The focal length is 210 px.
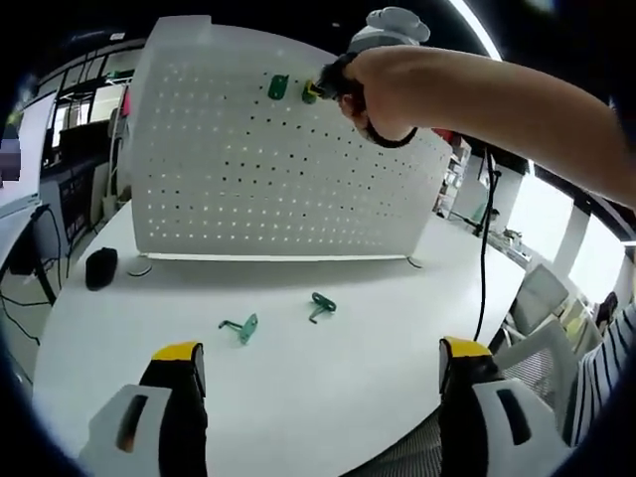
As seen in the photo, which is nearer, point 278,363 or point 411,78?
point 411,78

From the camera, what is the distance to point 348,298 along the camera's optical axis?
1.206 ft

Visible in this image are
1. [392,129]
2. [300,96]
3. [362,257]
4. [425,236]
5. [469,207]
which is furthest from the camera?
[469,207]

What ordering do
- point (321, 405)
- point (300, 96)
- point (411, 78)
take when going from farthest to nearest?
point (300, 96)
point (321, 405)
point (411, 78)

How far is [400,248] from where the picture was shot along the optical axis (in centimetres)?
58.1

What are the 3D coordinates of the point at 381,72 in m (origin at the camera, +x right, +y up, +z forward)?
(0.044, 0.124, 0.108)

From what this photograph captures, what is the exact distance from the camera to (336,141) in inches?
13.54

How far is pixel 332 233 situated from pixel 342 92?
11.58 inches

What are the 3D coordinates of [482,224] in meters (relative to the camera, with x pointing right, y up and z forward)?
(1.679, 0.217, 1.694)

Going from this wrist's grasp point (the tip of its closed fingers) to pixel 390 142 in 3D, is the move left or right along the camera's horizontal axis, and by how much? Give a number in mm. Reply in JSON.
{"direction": "right", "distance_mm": 66}

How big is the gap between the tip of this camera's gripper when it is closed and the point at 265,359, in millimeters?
141

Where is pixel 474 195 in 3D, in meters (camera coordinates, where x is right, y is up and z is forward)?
(3.649, 1.177, 3.892)

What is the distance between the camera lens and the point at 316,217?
40.8 cm

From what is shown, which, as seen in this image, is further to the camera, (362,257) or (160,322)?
(362,257)

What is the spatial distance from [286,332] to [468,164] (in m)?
5.716

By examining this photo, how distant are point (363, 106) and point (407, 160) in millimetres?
312

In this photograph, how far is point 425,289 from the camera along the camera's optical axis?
0.466 metres

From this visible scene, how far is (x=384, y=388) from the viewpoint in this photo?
212 millimetres

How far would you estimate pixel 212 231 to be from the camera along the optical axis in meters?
0.331

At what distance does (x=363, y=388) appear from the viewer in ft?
0.686

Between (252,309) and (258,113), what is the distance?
0.969ft

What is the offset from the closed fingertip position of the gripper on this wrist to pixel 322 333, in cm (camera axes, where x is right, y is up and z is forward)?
(0.6, -7.4, 15.6)

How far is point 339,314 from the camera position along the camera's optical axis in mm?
325

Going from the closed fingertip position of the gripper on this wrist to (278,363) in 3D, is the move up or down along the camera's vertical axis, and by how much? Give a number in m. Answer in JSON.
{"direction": "down", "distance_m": 0.089}

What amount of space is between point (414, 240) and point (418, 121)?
53.4 centimetres

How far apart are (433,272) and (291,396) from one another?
547mm

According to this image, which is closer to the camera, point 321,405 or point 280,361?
point 321,405
